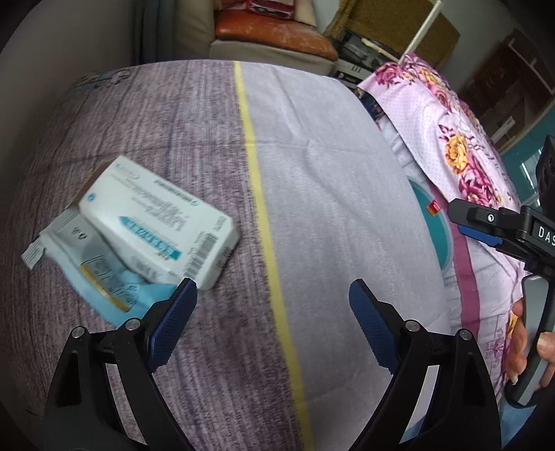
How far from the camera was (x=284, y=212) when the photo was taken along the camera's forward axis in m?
0.198

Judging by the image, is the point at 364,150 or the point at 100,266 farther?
the point at 364,150

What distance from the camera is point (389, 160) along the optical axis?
29.1 centimetres

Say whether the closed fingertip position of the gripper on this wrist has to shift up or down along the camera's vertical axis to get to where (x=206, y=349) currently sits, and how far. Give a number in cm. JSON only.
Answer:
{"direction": "down", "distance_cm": 5.7}

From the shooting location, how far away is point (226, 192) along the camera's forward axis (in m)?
0.189

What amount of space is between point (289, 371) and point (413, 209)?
0.882 feet

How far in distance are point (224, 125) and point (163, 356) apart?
0.743 feet

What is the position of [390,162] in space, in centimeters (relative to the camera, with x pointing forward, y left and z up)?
(28.9, -18.9, 10.0)

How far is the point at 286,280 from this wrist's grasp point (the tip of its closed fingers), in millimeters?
47

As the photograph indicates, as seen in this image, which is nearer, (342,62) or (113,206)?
(113,206)

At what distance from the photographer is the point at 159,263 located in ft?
0.434

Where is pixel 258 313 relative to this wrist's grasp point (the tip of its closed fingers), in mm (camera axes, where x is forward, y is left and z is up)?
(26, 10, -33)

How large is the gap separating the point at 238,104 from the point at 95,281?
25.3 centimetres

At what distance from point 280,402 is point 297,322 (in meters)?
0.073

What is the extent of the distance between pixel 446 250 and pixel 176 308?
0.526 meters

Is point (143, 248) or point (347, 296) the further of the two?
point (347, 296)

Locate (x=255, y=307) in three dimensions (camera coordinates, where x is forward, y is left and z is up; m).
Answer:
(0.158, 0.012, -0.064)

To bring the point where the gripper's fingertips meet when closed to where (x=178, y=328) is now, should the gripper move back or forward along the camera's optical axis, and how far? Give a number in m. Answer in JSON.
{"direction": "back", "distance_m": 0.047}

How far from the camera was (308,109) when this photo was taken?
0.919 feet

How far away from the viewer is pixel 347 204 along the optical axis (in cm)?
22.5

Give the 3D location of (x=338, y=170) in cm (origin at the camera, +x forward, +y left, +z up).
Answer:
(24.2, -8.0, 6.6)

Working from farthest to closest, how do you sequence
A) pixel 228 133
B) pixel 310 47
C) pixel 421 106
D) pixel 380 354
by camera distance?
pixel 310 47 → pixel 421 106 → pixel 228 133 → pixel 380 354

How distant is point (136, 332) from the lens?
0.063 m

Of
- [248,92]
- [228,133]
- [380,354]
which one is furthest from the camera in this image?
[248,92]

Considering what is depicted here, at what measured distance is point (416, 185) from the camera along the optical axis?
415 millimetres

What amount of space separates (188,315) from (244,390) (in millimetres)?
89

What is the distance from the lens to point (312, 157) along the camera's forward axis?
23.7 cm
